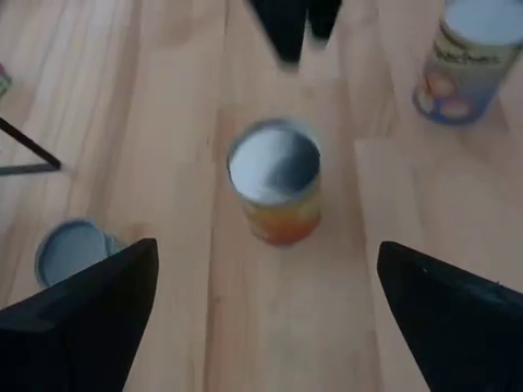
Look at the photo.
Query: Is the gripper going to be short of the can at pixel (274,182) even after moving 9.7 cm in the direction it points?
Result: Yes
